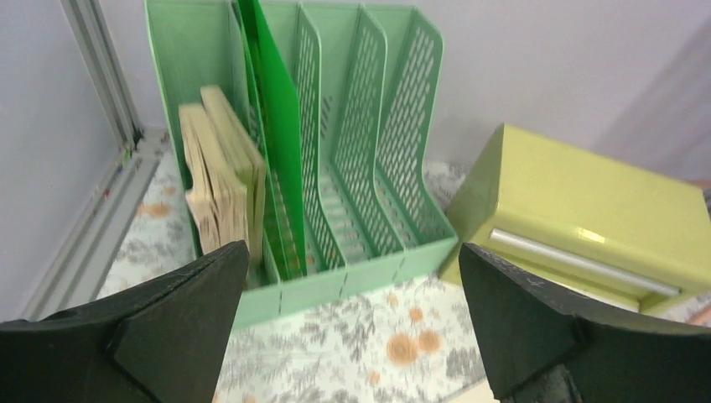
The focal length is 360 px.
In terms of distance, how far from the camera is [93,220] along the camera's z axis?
0.516m

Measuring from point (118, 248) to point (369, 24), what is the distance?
437 mm

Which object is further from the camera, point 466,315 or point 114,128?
point 114,128

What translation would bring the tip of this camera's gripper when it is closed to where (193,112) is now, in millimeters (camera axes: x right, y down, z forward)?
(-166, -113, 218)

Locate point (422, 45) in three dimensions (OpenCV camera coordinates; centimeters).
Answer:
(8.7, -21.1, 47.5)

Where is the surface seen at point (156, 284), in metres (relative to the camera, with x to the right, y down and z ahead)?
(-0.054, 0.021, 0.096)

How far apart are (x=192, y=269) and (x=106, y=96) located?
1.880 ft

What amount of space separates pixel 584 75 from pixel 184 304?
2.181ft

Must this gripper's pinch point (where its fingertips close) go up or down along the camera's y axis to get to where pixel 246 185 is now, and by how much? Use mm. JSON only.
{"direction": "up", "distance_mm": 38}

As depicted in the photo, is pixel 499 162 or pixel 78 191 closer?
pixel 499 162

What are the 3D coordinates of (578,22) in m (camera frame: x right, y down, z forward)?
(0.313, -0.258, 0.503)

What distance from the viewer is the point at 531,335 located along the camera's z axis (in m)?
0.088

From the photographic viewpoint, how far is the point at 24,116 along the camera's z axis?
40.3 cm

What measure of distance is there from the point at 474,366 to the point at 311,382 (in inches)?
8.34

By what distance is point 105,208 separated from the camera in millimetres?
530

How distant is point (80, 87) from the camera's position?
1.596 ft

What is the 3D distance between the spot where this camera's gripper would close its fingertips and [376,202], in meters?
0.354

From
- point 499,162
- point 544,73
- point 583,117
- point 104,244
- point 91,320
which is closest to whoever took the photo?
point 91,320

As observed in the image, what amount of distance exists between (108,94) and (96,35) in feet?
0.296

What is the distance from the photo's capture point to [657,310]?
1.544 feet

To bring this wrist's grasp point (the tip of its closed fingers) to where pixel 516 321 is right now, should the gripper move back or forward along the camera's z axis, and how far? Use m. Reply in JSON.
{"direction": "back", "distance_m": 0.053}

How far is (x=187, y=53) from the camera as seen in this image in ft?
1.334

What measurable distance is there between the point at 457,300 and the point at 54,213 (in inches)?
22.00

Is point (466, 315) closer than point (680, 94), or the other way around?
point (466, 315)

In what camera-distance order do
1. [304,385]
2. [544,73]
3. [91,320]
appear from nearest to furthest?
[91,320]
[304,385]
[544,73]

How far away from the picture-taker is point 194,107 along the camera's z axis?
372mm

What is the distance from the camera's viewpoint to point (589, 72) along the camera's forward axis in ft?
1.847
